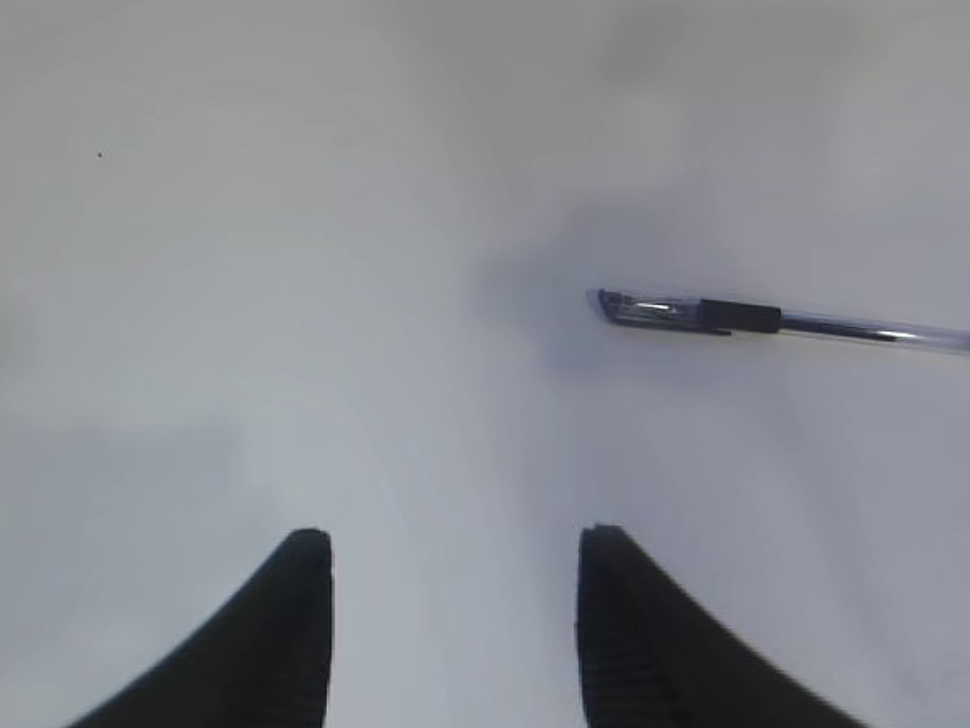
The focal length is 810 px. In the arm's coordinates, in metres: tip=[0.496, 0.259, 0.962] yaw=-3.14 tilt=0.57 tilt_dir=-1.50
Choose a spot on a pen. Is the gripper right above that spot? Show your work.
Pen: pixel (702, 315)
Spot straight below the gripper: (468, 557)
Error right in the image ~ 0.089 m
Error up in the image ~ 0.091 m
Image right, in the arm's axes = (cos(yaw), sin(yaw)) = (cos(-3.14), sin(-3.14)) = (-1.000, -0.002)
Image up, in the arm's axes = (-sin(yaw), cos(yaw)) = (0.002, -1.000)
Move = error right * image right + error up * image up = 0.089 * (-1.000, -0.002) + 0.091 * (0.002, -1.000) = (-0.089, -0.091) m
Goal = tip + move = (0.496, 0.259) + (-0.089, -0.091) = (0.407, 0.168) m
Length of the move = sqrt((-0.089)**2 + (-0.091)**2) = 0.127 m
Lined up (within 0.02 m)? 0.127 >= 0.02, so no
